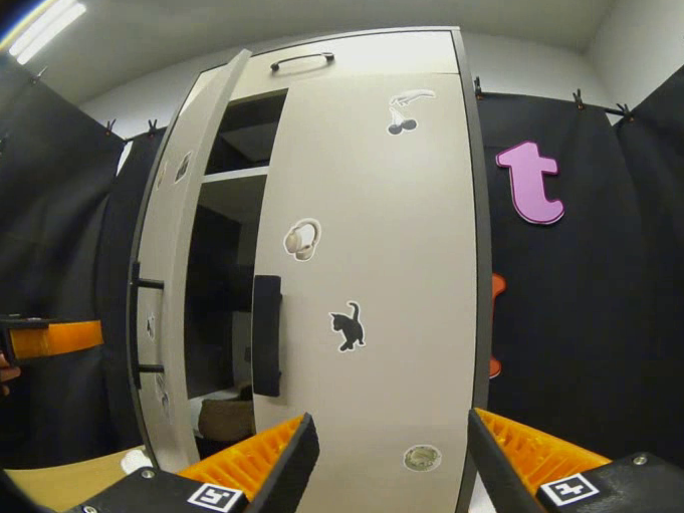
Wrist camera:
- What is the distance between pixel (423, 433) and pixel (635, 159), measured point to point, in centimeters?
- Estimated: 101.2 centimeters.
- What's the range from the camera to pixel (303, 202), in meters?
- Approximately 0.379 meters.
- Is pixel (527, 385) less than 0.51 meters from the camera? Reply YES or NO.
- NO
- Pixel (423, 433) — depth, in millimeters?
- It's about 282 millimeters away.
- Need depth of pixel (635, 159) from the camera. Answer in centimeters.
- That's 61.0 centimeters.
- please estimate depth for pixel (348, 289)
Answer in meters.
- Roughly 0.339 meters from the viewpoint.
